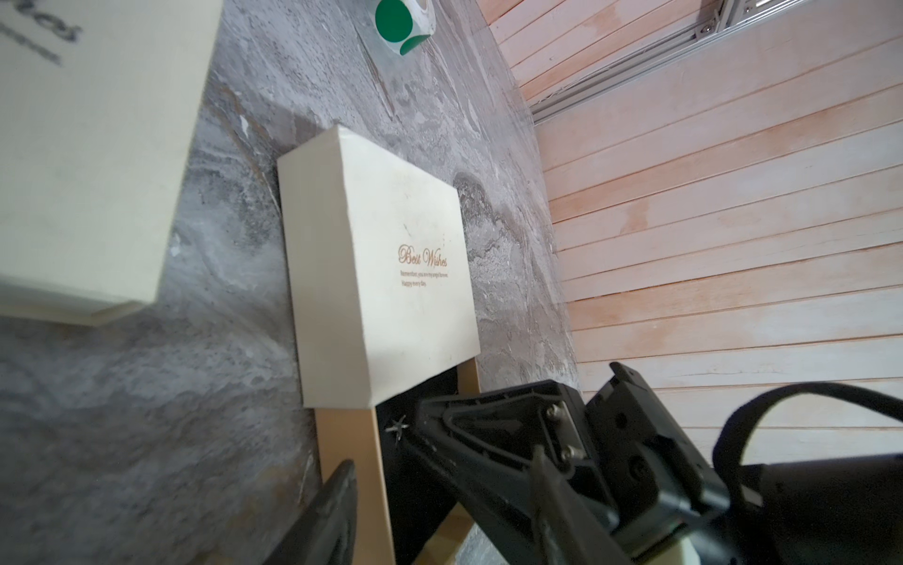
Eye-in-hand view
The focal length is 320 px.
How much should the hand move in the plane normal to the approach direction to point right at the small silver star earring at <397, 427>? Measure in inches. It's 0.8 in left and 0.8 in down.
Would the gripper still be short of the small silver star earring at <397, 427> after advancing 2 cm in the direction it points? yes
